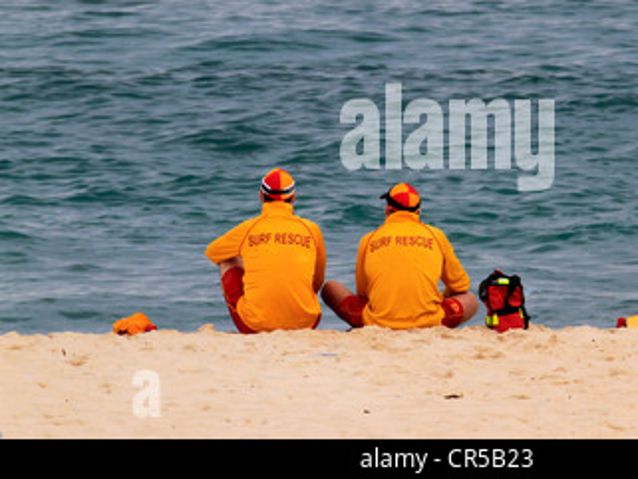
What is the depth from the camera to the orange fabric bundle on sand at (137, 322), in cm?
1992.2
